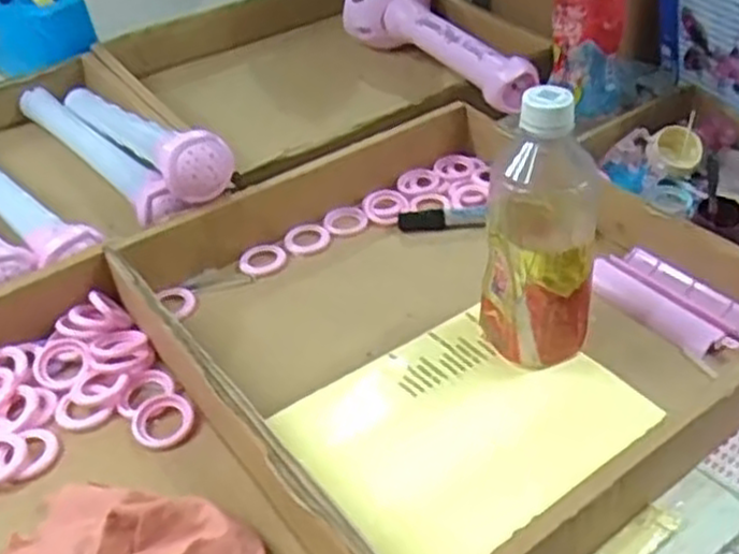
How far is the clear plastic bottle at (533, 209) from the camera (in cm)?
52.6
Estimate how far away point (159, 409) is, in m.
0.52
